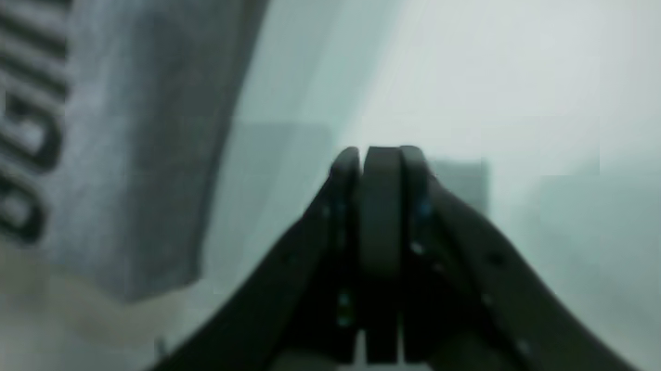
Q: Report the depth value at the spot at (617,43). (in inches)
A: approximately 5.3 in
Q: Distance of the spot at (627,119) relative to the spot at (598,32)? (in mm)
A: approximately 26 mm
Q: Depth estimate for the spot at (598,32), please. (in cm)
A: approximately 13.7 cm
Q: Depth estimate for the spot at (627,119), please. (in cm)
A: approximately 13.8 cm
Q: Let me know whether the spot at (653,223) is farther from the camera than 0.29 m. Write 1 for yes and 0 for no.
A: 0
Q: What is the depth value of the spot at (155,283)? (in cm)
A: approximately 17.9 cm
